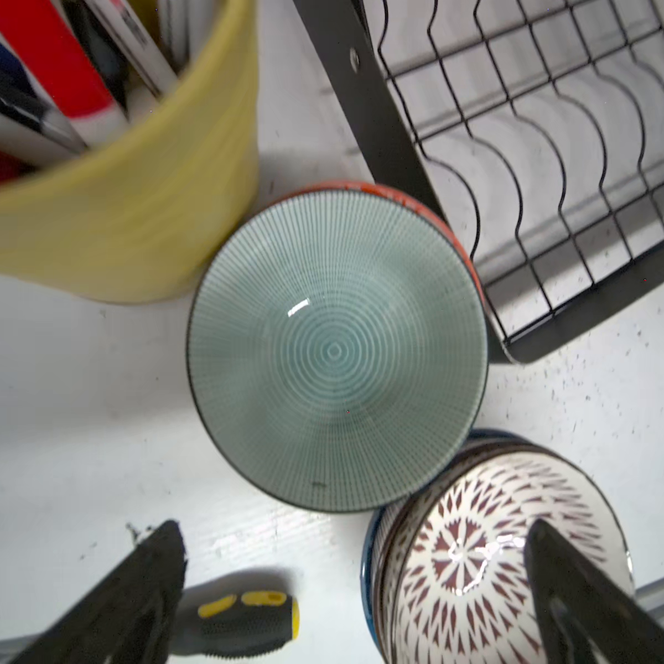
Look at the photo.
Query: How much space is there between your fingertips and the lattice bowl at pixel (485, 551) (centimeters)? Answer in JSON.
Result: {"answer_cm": 13.5}
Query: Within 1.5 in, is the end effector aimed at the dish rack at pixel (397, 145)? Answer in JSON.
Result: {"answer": false}
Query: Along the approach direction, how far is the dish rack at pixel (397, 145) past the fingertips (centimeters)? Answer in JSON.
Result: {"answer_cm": 13.1}
